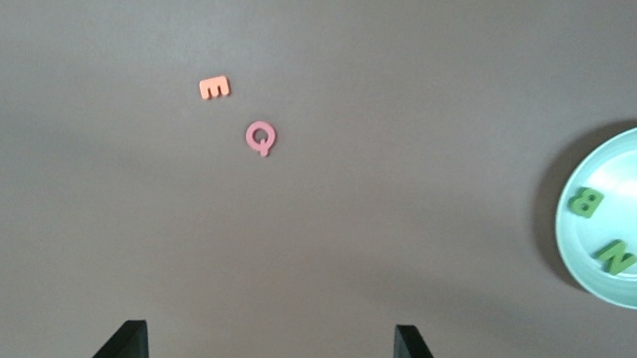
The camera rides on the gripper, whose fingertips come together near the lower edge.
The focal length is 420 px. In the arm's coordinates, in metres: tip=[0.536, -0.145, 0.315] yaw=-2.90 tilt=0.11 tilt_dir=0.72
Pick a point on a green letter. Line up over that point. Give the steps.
Green letter: pixel (583, 203)
Where the gripper would land: (316, 201)
Offset right in the image ~ 0.290 m
Offset up in the image ~ -0.003 m
Image right, in the arm's axes = (cos(yaw), sin(yaw)) = (cos(-2.90), sin(-2.90)) = (-0.971, -0.239)
Image up, in the arm's axes = (-sin(yaw), cos(yaw)) = (0.239, -0.971)
Move = offset right * image right + offset up * image up = 0.290 * (-0.971, -0.239) + (-0.003) * (0.239, -0.971) = (-0.282, -0.066) m
Goal = tip + move = (0.536, -0.145) + (-0.282, -0.066) = (0.254, -0.211) m
Length of the move = sqrt((-0.282)**2 + (-0.066)**2) = 0.290 m
Lined up to begin with (within 0.02 m)? 0.290 >= 0.02, so no
